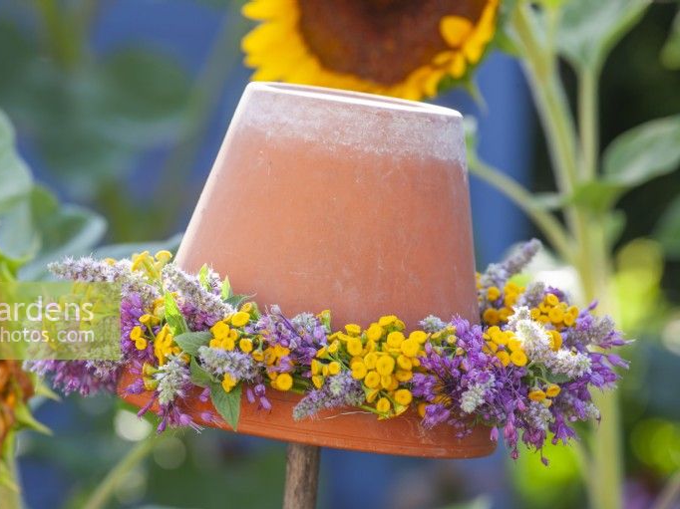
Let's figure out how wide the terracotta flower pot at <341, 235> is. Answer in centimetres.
18.3 cm
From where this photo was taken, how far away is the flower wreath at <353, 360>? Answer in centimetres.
80.6 cm
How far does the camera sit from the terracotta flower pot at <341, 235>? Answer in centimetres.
84.6 cm
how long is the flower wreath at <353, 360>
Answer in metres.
0.277 m
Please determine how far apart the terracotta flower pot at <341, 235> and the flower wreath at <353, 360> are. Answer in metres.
0.071 m
